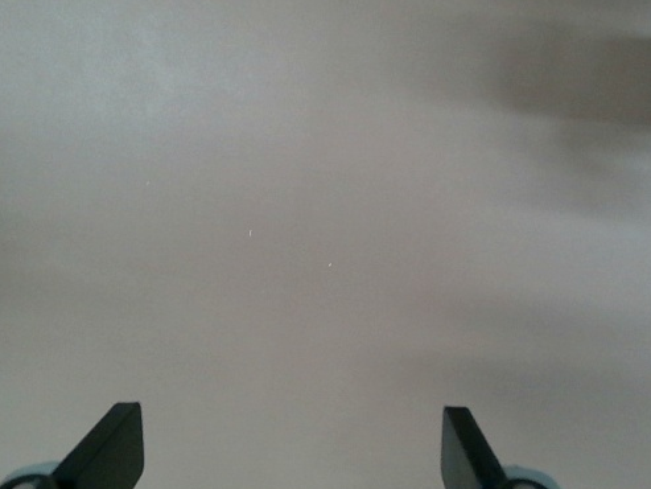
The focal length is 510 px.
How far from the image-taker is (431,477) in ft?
2.052

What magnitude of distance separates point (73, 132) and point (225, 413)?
37.4 cm

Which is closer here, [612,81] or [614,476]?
[612,81]

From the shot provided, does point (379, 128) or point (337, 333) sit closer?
point (379, 128)

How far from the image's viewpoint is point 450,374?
60.4 cm

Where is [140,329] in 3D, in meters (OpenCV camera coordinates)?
(-0.221, 0.102, 0.613)

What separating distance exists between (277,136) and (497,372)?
0.373m

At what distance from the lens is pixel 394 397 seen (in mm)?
611

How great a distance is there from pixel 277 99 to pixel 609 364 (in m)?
0.489

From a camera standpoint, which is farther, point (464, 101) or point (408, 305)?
point (408, 305)

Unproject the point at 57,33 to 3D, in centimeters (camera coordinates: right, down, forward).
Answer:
(-29.9, -23.5, 56.4)

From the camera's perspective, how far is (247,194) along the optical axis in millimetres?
582

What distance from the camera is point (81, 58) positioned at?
1.861ft

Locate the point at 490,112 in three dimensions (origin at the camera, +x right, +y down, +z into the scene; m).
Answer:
(0.182, -0.145, 0.556)

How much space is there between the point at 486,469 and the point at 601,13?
57.6 centimetres

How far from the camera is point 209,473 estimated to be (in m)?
0.638

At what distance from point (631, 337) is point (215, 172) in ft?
1.693

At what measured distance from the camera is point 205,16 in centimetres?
55.4

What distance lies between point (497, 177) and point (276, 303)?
28.9 centimetres

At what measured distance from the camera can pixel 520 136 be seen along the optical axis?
55.8cm

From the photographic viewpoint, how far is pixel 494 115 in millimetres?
556
